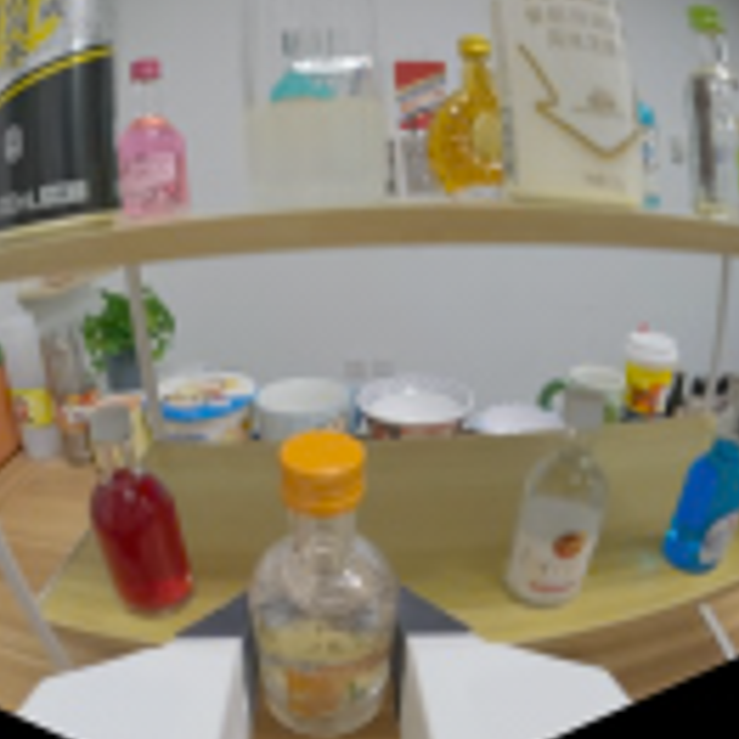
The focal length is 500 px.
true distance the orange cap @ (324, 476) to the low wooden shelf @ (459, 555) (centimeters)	17
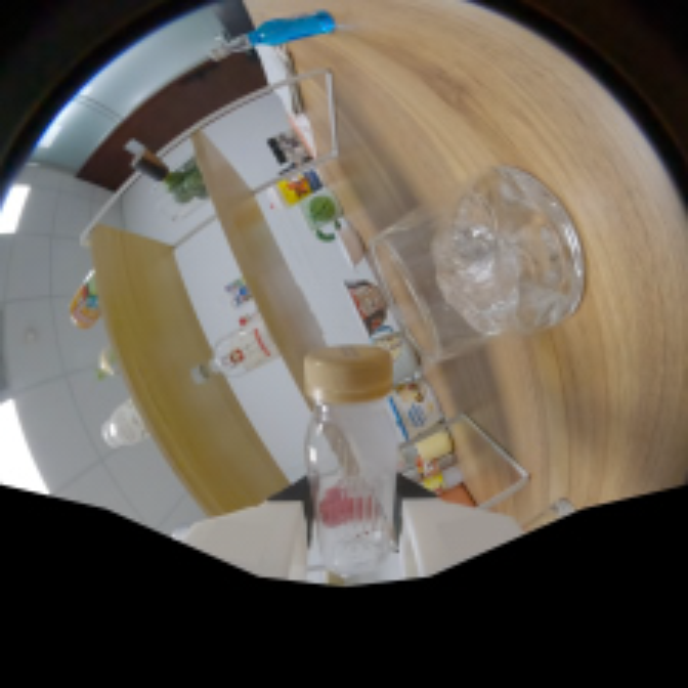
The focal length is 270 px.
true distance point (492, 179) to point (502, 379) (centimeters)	18
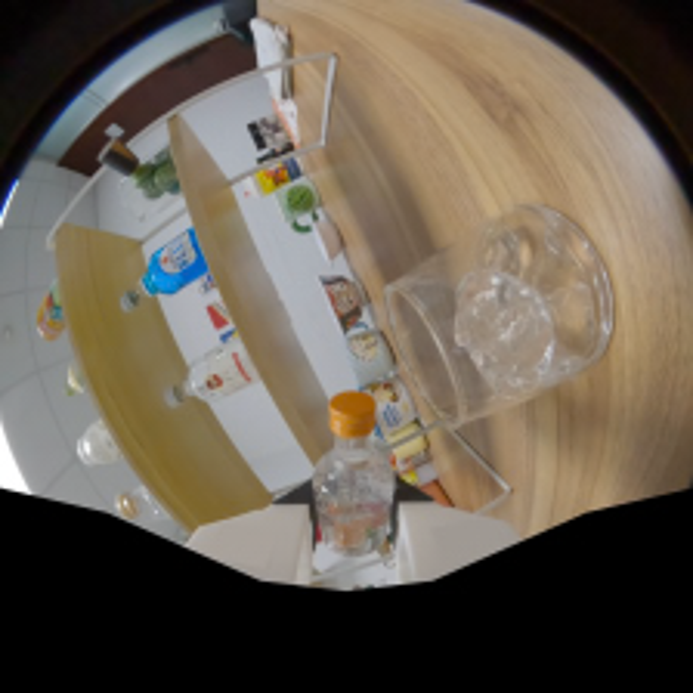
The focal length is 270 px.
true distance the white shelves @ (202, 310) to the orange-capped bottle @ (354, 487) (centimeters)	215
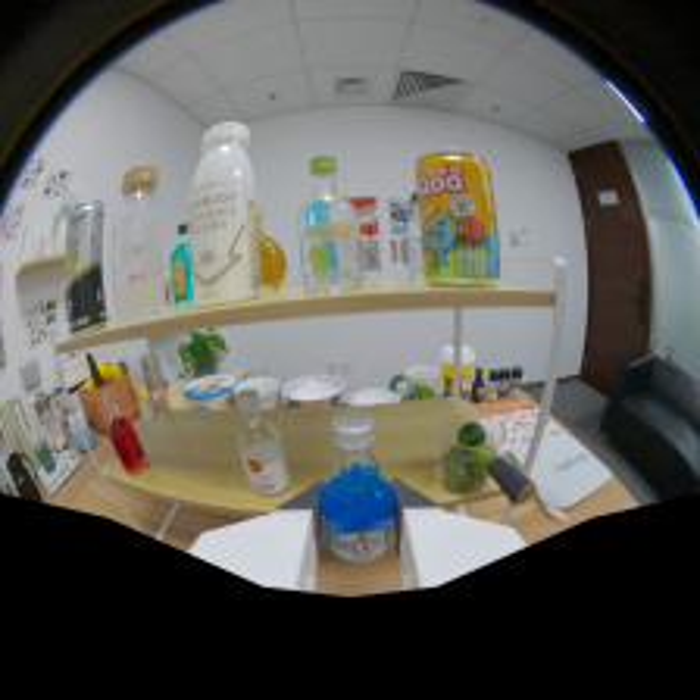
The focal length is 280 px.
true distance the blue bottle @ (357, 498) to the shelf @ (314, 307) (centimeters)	10
